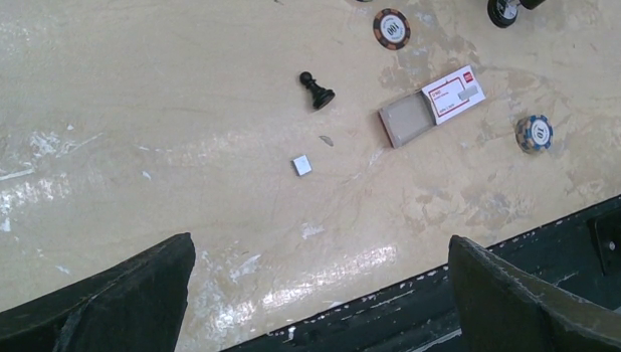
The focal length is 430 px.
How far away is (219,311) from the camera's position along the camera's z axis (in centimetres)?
33.7

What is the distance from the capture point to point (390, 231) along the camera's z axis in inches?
15.47

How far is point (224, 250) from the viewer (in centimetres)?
34.1

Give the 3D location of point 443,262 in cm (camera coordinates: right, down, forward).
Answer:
(13.0, 8.5, 41.1)

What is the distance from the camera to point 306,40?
375mm

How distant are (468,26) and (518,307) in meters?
0.414

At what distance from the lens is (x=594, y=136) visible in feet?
1.641

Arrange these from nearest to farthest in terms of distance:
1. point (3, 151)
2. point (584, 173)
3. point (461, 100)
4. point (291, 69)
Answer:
point (3, 151) < point (291, 69) < point (461, 100) < point (584, 173)

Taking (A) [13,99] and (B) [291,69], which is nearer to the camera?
(A) [13,99]

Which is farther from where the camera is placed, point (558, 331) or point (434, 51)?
point (434, 51)

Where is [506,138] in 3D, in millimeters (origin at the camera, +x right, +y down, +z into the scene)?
(212, -41, 450)

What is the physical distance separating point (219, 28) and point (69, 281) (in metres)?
0.214

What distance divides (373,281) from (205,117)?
0.657 ft

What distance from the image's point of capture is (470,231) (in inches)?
16.72

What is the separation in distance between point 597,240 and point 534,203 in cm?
9.7

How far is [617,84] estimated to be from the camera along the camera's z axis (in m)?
0.521

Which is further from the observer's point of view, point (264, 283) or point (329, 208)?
point (329, 208)

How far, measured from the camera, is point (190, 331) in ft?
1.080

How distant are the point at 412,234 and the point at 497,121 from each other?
0.528 feet

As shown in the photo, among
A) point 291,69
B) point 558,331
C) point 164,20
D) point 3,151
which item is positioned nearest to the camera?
point 558,331

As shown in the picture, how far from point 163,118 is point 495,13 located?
35.5cm

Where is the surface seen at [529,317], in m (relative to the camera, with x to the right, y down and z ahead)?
(0.044, 0.028, 0.083)

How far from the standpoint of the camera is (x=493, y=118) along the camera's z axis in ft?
1.457
